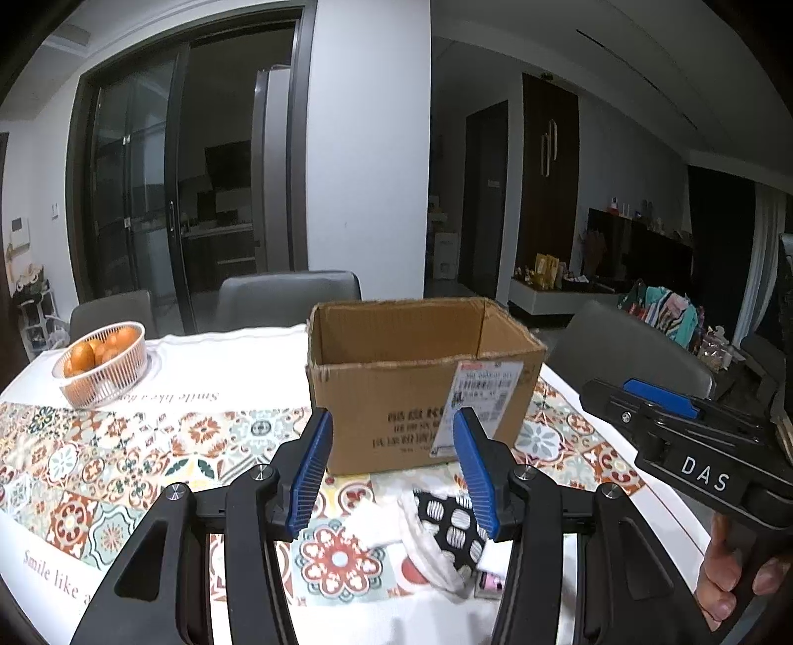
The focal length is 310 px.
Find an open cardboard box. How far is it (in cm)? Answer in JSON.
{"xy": [422, 397], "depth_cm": 27.8}
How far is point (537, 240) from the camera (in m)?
2.418
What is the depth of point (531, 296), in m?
2.272
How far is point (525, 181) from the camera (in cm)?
216.7
